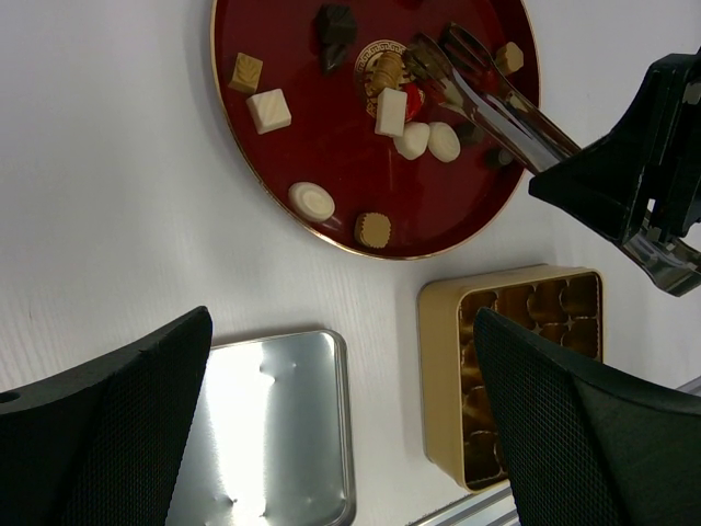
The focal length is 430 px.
How far must the fingertips go to be at the red plate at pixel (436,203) (millimetres)? Roughly is fine.
Answer:
About 267 mm from the red plate.
